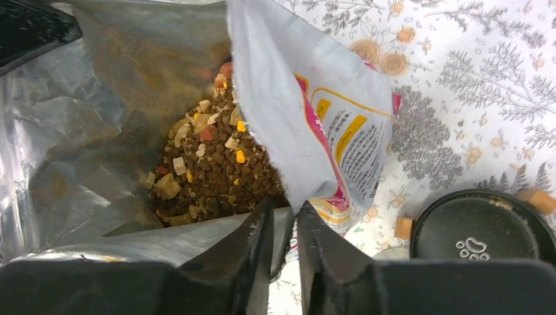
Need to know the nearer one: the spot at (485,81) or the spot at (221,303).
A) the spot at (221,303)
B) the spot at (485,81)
A
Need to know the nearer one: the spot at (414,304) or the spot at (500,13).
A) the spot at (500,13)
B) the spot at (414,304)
B
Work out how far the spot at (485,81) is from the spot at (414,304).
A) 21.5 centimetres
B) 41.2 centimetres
B
